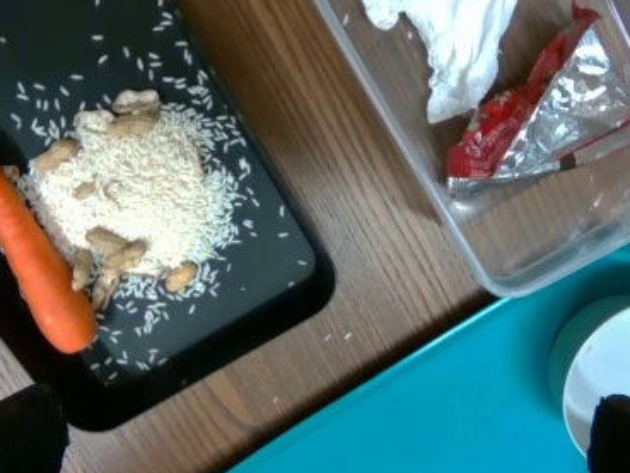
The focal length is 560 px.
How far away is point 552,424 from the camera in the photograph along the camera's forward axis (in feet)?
1.287

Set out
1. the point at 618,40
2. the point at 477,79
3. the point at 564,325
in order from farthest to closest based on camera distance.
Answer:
1. the point at 564,325
2. the point at 618,40
3. the point at 477,79

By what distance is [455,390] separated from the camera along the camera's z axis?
38.3 centimetres

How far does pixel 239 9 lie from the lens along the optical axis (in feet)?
1.067

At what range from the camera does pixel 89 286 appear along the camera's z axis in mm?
347

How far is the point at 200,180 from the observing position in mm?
339

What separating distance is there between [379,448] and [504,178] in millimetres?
206

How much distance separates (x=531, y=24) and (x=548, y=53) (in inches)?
1.27

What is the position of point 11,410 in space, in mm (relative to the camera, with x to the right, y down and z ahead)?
(-44, 25, 83)

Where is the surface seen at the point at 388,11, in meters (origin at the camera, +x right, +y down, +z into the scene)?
(0.041, -0.127, 0.307)

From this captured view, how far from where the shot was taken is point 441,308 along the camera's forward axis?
0.373m

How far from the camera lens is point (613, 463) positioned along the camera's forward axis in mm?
89

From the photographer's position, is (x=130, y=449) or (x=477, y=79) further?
(x=130, y=449)

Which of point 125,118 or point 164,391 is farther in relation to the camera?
point 164,391

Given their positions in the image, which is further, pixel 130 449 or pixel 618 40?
pixel 130 449

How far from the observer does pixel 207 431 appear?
1.259 ft

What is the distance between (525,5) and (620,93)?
7.7 centimetres

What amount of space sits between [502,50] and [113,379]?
1.062 feet

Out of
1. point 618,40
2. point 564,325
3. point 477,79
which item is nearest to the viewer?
point 477,79

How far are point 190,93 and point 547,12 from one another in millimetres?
222

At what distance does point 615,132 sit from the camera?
0.317m

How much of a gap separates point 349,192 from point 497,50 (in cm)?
12.1

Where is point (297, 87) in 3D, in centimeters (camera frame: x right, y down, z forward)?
(-1.0, -9.1, 33.7)
